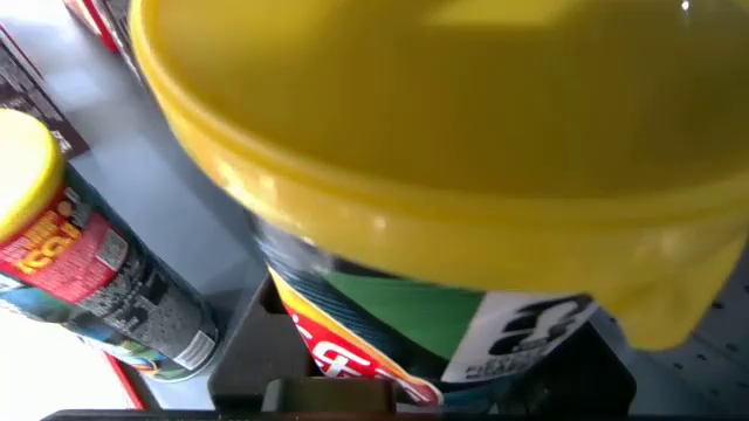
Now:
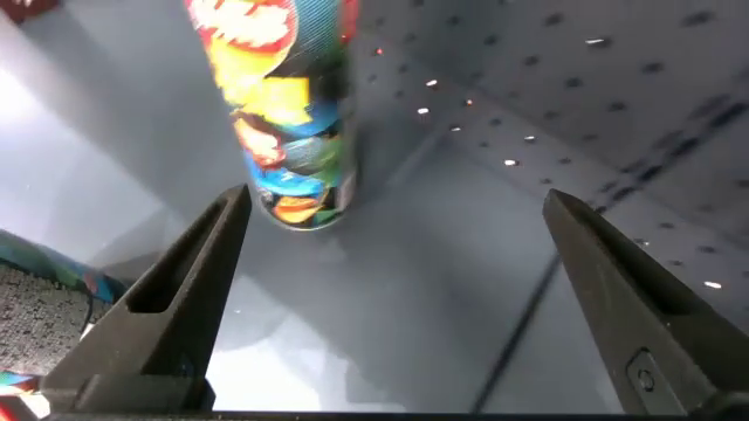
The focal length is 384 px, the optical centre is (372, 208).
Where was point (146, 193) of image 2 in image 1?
[234, 245]
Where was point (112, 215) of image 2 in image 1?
[209, 259]
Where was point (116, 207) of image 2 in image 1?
[212, 254]
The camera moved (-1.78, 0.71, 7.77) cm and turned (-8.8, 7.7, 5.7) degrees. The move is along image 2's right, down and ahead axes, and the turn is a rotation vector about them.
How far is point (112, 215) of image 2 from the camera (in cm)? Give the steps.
Same point in image 1: (209, 259)
Lens distortion: small
With the camera's turn undone = (209, 259) rotated by (8.8, -7.7, -5.7) degrees = (150, 221)
Parallax in x = 150 - 112 = 38 px
Pixels from centre = 150 - 372 = -222 px
Depth = (focal length × move right - pixels from centre × move ahead) / parallax = (384 × (-1.78) - (-222) × 7.77) / 38 = (-683.52 - (-1724.94)) / 38 = 1041.42 / 38 = 27.4 cm
